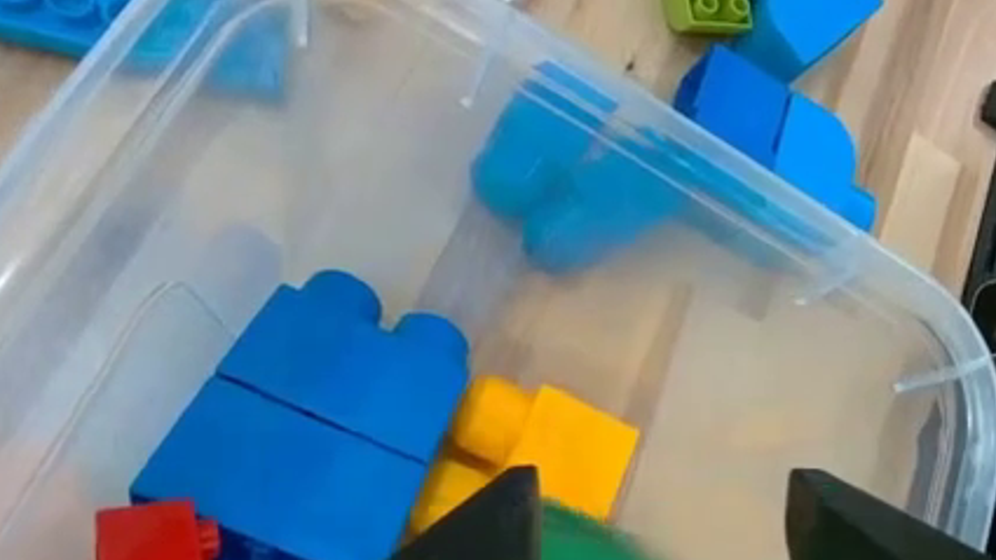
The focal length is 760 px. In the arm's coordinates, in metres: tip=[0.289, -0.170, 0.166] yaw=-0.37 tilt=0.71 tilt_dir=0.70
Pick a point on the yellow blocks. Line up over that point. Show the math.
Yellow blocks: at (554, 446)
Where the gripper would land: (443, 545)
Error right in the picture ≈ 0.028 m
Error up in the picture ≈ 0.031 m
Picture right, in the arm's axes = (cos(yaw), sin(yaw)) = (cos(-0.37), sin(-0.37)) = (0.932, -0.362)
Picture up, in the arm's axes = (-sin(yaw), cos(yaw)) = (0.362, 0.932)
Move = error right * picture right + error up * picture up = 0.028 * (0.932, -0.362) + 0.031 * (0.362, 0.932) = (0.037, 0.019) m
New position = tip + move = (0.289, -0.170) + (0.037, 0.019) = (0.326, -0.151) m
Length of the move = sqrt(0.037^2 + 0.019^2) = 0.042 m
Lined up already (within 0.02 m)? 0.042 >= 0.02, so no
